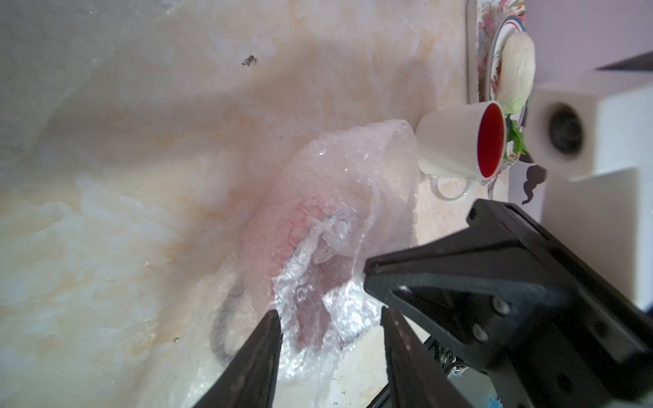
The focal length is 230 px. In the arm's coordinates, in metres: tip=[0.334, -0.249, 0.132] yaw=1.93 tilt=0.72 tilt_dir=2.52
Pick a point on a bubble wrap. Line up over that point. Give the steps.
Bubble wrap: at (302, 274)
Going straight down, the gripper lands at: (289, 292)
Gap right in the image ~ 0.008 m
Gap up in the image ~ 0.008 m
Image right, in the arm's axes = (cos(yaw), sin(yaw)) = (cos(1.93), sin(1.93)) = (-0.352, 0.936)
Image up, in the arm's axes = (-sin(yaw), cos(yaw)) = (-0.936, -0.352)
Move = gap right * image right + gap up * image up = 0.008 * (-0.352, 0.936) + 0.008 * (-0.936, -0.352) = (-0.010, 0.005) m
Goal = tip + move = (0.334, -0.249) + (-0.010, 0.005) = (0.324, -0.244) m
Length of the move = sqrt((-0.010)**2 + 0.005**2) = 0.011 m
Lined up already (within 0.02 m)? 0.011 < 0.02, so yes
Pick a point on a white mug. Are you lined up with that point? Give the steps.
White mug: at (461, 135)
Going straight down, the gripper lands at: (289, 292)
Gap right in the image ~ 0.221 m
Gap up in the image ~ 0.100 m
Image right, in the arm's axes = (cos(yaw), sin(yaw)) = (cos(1.93), sin(1.93)) = (-0.352, 0.936)
Image up, in the arm's axes = (-sin(yaw), cos(yaw)) = (-0.936, -0.352)
Move = gap right * image right + gap up * image up = 0.221 * (-0.352, 0.936) + 0.100 * (-0.936, -0.352) = (-0.171, 0.172) m
Goal = tip + move = (0.334, -0.249) + (-0.171, 0.172) = (0.163, -0.077) m
Length of the move = sqrt((-0.171)**2 + 0.172**2) = 0.243 m
Lined up (within 0.02 m)? 0.243 >= 0.02, so no
